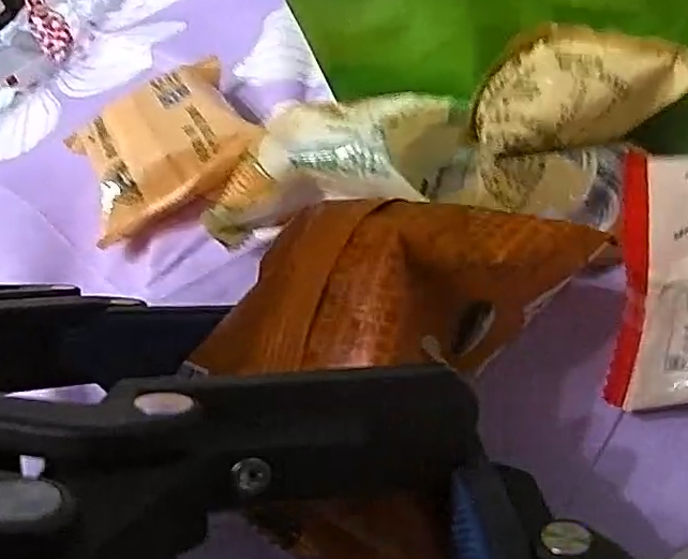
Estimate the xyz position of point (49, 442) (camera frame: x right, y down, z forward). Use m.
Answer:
(-0.029, 0.016, 0.059)

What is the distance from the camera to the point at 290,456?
0.249 ft

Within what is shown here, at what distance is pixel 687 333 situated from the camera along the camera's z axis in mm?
131

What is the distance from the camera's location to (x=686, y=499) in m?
0.126

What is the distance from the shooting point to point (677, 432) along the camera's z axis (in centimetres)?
13.6

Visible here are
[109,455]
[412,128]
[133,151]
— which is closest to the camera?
[109,455]

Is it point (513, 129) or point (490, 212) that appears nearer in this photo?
point (490, 212)

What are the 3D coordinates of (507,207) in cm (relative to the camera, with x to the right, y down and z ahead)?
(3.9, -1.7, 15.1)

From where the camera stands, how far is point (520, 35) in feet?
0.581

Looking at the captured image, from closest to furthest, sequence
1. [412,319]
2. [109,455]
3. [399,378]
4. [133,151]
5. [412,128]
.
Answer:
[109,455] → [399,378] → [412,319] → [412,128] → [133,151]

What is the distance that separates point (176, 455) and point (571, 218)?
0.121 metres

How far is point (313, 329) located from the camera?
0.113 metres

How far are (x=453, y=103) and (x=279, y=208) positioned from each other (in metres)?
0.064

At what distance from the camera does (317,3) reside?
208 mm

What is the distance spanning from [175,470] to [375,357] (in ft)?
0.153

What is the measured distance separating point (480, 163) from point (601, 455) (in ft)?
0.246

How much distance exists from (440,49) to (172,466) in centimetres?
17.2

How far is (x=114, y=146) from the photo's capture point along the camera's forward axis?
10.20 inches

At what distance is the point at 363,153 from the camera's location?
7.14 inches

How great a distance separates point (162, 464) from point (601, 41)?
153 millimetres

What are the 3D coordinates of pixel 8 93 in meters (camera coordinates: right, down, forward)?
(-0.428, -0.233, 0.737)

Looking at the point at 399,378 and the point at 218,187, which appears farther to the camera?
the point at 218,187

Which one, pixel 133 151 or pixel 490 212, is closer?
pixel 490 212
